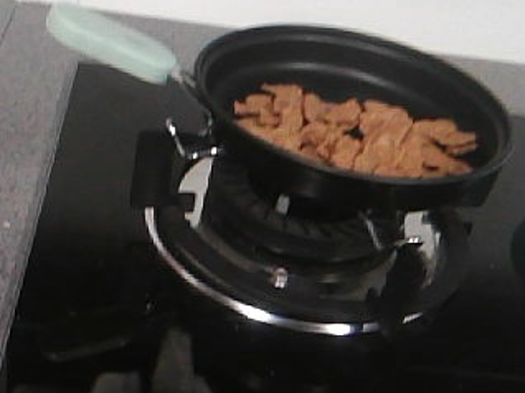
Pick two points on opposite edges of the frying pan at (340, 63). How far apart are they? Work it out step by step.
Actual span ≈ 21.2 cm
Edge pixels: (66, 45), (502, 164)
Span in the image = √((502 − 66)² + (164 − 45)²) = 452 px
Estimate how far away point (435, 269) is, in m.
0.439
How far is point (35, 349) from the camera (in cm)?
37.6
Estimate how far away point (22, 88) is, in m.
0.563
